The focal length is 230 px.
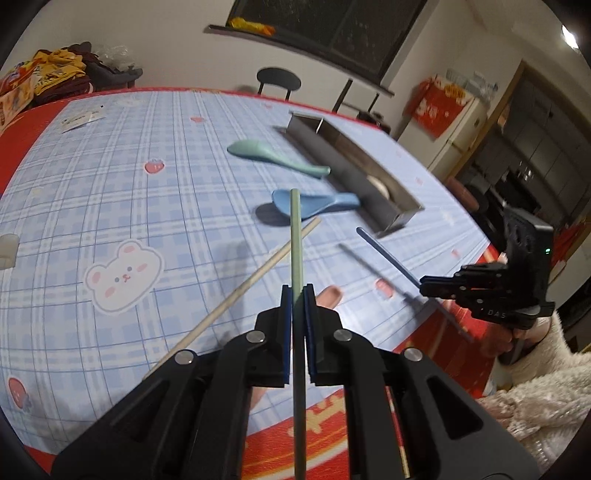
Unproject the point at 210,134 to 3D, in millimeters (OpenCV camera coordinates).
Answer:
(-130, -157, 305)

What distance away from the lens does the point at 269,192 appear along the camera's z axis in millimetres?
261

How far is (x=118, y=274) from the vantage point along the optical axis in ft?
0.429

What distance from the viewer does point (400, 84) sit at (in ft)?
4.987

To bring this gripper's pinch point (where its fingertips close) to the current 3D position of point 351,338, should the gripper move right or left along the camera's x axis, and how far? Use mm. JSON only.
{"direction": "right", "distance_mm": 21}

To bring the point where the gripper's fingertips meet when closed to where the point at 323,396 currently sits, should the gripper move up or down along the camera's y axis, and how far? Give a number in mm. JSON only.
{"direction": "down", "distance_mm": 79}

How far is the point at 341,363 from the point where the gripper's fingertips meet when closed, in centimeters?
6.3

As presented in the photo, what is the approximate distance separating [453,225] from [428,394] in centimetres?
54.5

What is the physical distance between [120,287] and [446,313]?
35.2 cm

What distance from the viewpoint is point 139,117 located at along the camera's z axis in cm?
27.4

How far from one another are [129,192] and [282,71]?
113.8 cm

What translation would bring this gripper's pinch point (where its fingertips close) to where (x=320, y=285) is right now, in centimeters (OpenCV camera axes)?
(2.2, 0.8, 7.0)

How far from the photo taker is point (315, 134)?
35.2 cm

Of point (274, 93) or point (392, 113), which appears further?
point (392, 113)

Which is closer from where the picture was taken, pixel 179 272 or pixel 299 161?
pixel 179 272

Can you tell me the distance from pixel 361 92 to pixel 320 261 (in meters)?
1.778

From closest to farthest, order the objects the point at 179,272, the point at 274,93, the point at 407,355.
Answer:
the point at 407,355 → the point at 179,272 → the point at 274,93

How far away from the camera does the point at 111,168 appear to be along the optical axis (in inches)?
7.39

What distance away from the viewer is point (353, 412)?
4.8 cm

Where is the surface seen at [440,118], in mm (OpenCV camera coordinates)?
(1255, -1024, 1475)

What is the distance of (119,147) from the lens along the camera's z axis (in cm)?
21.3

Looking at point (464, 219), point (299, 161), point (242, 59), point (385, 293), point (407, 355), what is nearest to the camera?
point (407, 355)

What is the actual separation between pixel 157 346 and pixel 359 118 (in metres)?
1.683

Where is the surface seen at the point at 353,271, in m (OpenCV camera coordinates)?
(0.060, 0.035, 0.228)

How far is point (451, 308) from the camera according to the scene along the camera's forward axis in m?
0.251

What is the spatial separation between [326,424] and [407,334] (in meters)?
0.126

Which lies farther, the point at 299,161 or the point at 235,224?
the point at 299,161
